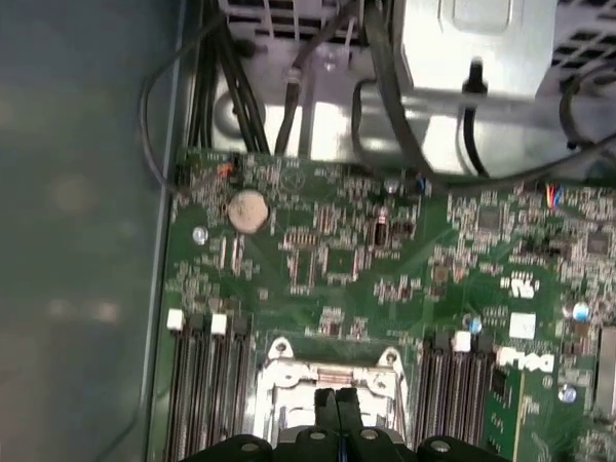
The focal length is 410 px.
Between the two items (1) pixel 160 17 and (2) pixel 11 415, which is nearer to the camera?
(2) pixel 11 415

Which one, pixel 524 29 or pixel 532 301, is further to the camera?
pixel 532 301

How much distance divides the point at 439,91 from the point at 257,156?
10.5 centimetres

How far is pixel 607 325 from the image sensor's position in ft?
0.68

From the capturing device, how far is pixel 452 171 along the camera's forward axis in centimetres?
22.2

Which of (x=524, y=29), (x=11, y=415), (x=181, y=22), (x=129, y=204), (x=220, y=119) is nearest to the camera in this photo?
(x=11, y=415)

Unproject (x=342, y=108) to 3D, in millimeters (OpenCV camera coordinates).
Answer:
(19, -67, 223)

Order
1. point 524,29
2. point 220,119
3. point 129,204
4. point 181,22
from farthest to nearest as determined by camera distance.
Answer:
point 220,119
point 181,22
point 129,204
point 524,29

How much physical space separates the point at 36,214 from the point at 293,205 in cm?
12.1

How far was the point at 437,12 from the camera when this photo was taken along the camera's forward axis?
0.419ft

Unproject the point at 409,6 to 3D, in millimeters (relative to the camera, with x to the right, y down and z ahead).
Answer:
(32, -71, 128)

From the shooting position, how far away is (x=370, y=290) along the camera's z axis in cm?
20.7

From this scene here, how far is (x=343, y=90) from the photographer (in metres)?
0.22

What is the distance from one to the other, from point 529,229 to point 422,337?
79mm

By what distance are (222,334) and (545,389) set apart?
6.59 inches

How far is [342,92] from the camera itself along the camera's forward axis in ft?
0.73

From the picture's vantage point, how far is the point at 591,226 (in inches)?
8.20

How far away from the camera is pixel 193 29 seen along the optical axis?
20.9 cm

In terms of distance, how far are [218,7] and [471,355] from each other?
20.9cm

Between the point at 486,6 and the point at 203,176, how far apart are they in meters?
0.14

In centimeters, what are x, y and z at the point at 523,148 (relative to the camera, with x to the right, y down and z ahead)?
(11.9, -4.6, 22.2)

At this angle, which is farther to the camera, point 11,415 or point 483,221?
point 483,221

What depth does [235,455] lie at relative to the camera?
9.6 centimetres
